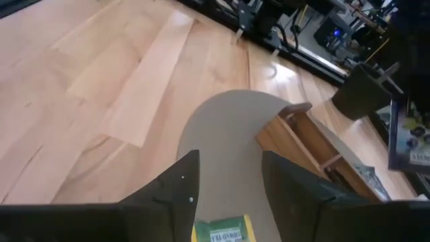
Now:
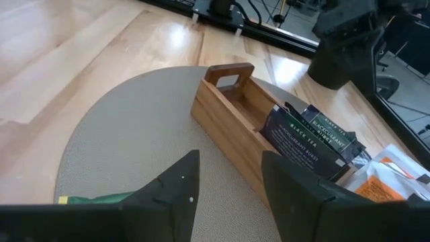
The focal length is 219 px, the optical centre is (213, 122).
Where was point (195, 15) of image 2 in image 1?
[240, 30]
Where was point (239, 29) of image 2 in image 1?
[277, 50]
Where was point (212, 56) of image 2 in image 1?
[258, 79]
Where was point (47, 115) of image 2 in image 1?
[153, 139]
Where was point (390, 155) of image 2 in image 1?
hidden
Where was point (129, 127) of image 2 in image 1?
[214, 154]
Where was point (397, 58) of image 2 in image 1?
hidden
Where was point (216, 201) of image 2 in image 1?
hidden
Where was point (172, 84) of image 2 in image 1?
[235, 110]
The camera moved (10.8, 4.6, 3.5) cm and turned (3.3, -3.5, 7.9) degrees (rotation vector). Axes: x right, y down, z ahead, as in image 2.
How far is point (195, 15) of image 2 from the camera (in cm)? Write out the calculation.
Same point in image 1: (240, 30)
Lens distortion: small
Without the rotation = (240, 30) rotated by (-3.3, 3.5, -7.9) degrees = (241, 40)
Disparity in x = 241 − 195 = 46 px
Pixels from centre = 241 − 213 = 28 px
Depth = (focal length × move right − pixels from centre × move ahead) ÷ disparity = (219 × 10.8 − 28 × 3.5) ÷ 46 = (2365.2 − 98) ÷ 46 = 2267.2 ÷ 46 = 49.3 cm
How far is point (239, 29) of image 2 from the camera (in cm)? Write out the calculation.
Same point in image 1: (277, 50)
Lens distortion: small
Without the rotation = (277, 50) rotated by (-3.3, 3.5, -7.9) degrees = (281, 54)
Disparity in x = 281 − 239 = 42 px
Pixels from centre = 281 − 213 = 68 px
Depth = (focal length × move right − pixels from centre × move ahead) ÷ disparity = (219 × 10.8 − 68 × 3.5) ÷ 42 = (2365.2 − 238) ÷ 42 = 2127.2 ÷ 42 = 50.6 cm
